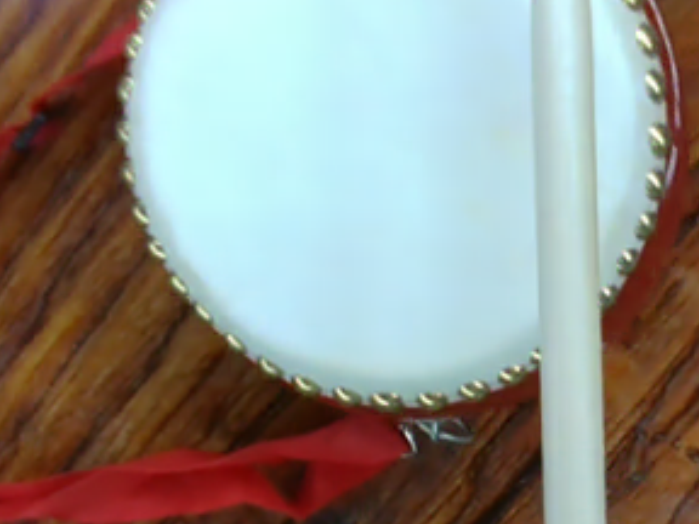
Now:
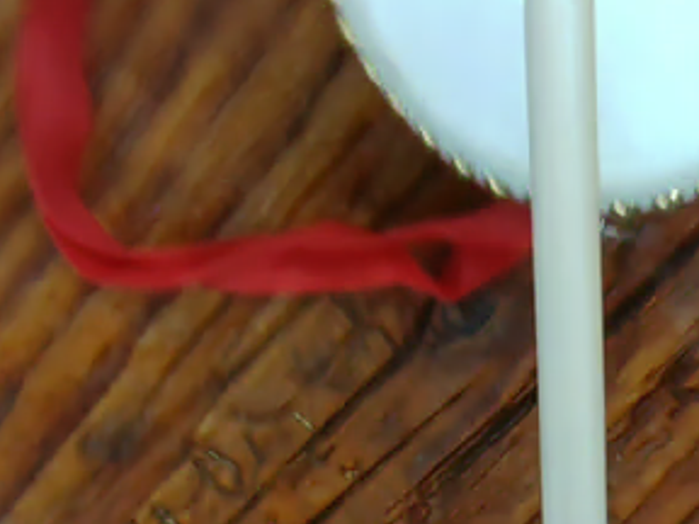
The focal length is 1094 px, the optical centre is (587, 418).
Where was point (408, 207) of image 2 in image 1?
[259, 434]
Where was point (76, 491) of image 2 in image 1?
out of view
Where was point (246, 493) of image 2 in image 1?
out of view
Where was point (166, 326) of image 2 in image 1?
out of view
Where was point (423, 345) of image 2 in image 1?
out of view
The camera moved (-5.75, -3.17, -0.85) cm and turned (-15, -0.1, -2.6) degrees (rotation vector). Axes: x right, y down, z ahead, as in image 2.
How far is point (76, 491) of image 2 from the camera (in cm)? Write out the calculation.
Same point in image 1: out of view, so can't triangulate
Estimated depth ≈ 51.0 cm
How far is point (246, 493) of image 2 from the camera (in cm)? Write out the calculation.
Same point in image 1: out of view, so can't triangulate
Estimated depth ≈ 50.6 cm
